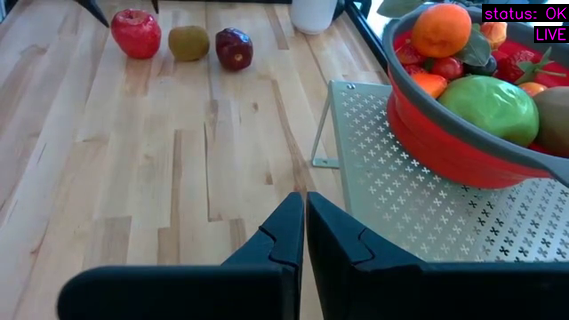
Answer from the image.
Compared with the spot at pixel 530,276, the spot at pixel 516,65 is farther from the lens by 23.2 cm.
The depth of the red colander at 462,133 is 18.2 cm.
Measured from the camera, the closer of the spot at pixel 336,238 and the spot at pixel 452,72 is the spot at pixel 336,238.
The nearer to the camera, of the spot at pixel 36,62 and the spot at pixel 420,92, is the spot at pixel 420,92.
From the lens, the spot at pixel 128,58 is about 51.5 cm away.
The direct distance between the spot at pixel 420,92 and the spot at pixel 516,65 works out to 15.2 cm.
